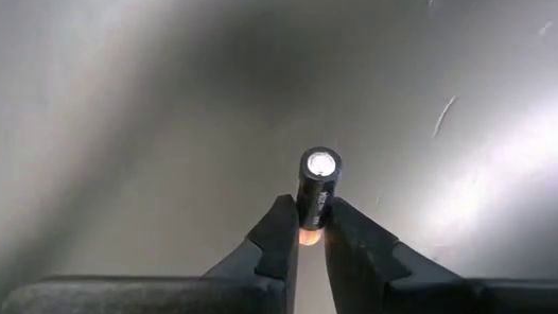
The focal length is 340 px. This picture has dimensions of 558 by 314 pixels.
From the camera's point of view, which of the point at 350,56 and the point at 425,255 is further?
the point at 425,255

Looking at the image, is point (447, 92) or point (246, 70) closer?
point (246, 70)

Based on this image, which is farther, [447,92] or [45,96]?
[447,92]

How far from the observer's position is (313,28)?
0.151 m

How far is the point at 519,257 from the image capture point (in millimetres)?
237

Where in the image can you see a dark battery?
(316,181)

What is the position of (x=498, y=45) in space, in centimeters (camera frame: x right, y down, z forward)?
(10.8, -5.5, 16.8)

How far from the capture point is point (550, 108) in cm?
18.9

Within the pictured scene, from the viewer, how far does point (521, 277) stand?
0.809ft

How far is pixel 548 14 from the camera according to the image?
0.165 metres

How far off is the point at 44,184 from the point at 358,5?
169mm

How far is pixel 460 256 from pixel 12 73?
0.268m

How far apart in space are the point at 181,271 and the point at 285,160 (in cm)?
9.0

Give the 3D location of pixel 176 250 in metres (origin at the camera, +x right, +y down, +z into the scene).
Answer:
(-0.057, 0.053, 0.192)

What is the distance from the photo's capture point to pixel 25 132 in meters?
0.152

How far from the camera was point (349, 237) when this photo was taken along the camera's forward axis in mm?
76

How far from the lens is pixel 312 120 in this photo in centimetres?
17.0

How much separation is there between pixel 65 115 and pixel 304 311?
0.599 feet
